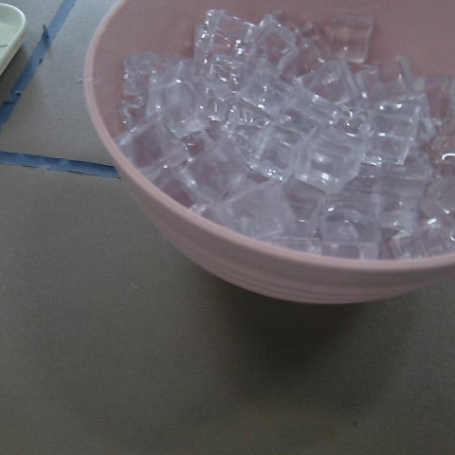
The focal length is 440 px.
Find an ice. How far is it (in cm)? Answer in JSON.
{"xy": [350, 30], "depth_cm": 25.5}
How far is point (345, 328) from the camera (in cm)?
21.8
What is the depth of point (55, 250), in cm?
24.2
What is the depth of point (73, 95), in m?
0.31
